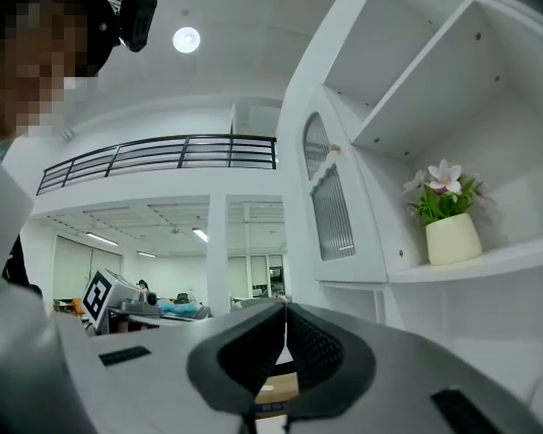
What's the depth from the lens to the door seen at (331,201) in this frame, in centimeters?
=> 41 centimeters
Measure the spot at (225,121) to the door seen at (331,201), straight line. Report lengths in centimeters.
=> 349 centimeters
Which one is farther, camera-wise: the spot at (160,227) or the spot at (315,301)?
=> the spot at (160,227)
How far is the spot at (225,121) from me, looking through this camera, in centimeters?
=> 301 centimeters
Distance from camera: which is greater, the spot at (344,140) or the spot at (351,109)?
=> the spot at (351,109)
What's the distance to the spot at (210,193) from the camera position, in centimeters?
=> 202 centimeters
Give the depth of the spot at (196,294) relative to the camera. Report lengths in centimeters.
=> 470 centimeters
